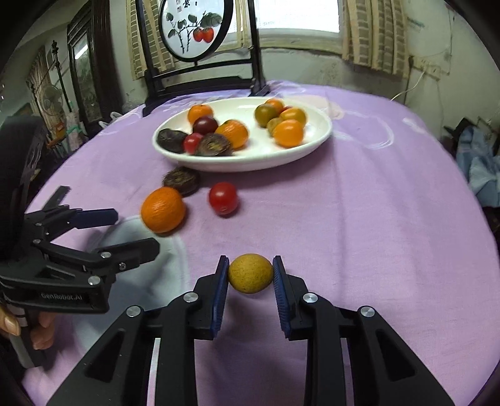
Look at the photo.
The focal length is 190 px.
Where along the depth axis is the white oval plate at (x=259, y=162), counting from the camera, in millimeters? 174 mm
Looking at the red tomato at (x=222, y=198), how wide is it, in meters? 0.03 m
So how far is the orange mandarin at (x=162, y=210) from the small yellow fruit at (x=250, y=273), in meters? 0.10 m
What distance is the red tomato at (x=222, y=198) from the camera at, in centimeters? 17 cm
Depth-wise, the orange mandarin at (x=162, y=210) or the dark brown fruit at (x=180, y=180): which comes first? The orange mandarin
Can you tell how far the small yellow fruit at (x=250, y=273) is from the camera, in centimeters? 10 cm
